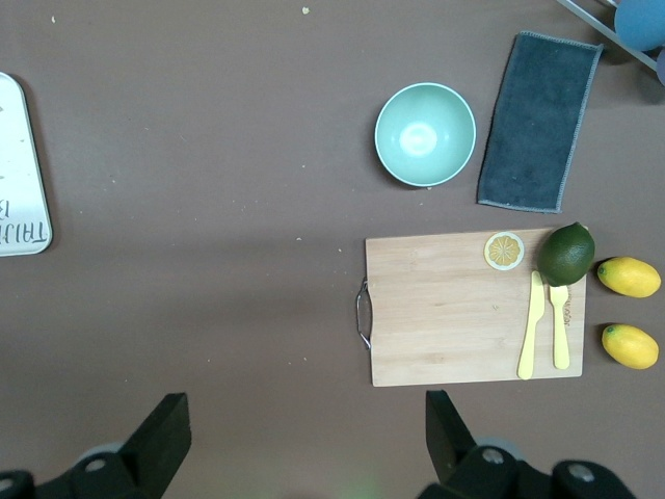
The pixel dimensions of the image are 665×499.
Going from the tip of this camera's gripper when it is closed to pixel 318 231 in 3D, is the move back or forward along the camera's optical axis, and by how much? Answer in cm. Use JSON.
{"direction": "forward", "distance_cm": 44.4}

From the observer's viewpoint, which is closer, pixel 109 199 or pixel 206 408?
pixel 109 199

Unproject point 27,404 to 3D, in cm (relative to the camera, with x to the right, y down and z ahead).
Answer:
(-51.4, 25.8, 66.7)

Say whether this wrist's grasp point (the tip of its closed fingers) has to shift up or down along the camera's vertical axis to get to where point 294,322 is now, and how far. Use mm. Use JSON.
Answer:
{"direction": "down", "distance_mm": 53}

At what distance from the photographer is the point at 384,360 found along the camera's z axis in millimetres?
631

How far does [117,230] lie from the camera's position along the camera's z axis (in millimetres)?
616

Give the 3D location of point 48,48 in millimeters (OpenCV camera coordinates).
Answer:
(-413, -292, 574)

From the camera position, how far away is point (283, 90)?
22.68 inches

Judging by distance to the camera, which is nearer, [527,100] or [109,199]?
[527,100]

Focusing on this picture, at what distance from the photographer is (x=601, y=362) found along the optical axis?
63.1 centimetres

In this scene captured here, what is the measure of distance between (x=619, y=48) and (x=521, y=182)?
224 mm

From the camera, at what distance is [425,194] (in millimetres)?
597

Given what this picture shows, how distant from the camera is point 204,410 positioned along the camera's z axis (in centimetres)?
66.2

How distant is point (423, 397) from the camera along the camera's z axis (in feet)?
2.122

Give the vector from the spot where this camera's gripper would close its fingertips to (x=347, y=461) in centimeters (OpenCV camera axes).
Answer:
(3.2, 29.2, 50.7)

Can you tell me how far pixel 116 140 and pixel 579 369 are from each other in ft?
2.594

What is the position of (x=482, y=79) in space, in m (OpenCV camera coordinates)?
(0.210, -0.244, 0.568)

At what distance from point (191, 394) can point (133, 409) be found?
104 mm

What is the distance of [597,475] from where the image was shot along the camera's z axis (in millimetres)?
93

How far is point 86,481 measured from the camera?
97 millimetres

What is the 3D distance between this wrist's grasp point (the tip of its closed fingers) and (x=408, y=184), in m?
0.425

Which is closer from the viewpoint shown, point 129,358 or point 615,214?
point 615,214

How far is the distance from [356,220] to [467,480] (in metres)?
0.521

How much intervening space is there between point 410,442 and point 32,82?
0.803 m

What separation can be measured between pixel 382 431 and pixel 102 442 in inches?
18.71
